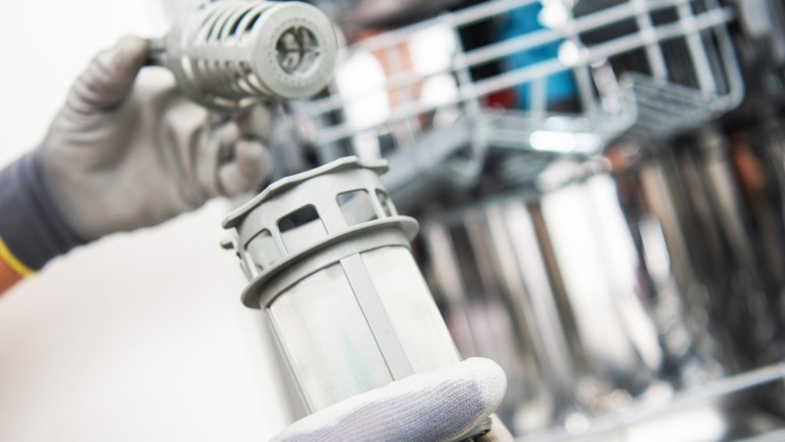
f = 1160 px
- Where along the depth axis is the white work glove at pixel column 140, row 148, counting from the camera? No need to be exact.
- 24 in
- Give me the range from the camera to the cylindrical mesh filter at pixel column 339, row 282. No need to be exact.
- 16 in
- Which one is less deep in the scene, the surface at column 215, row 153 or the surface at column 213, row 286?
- the surface at column 215, row 153
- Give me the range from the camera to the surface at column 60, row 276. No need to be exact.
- 27 in
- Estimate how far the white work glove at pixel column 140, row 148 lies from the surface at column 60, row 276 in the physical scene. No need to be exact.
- 5 in
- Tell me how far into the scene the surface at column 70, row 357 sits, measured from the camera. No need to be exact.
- 27 in
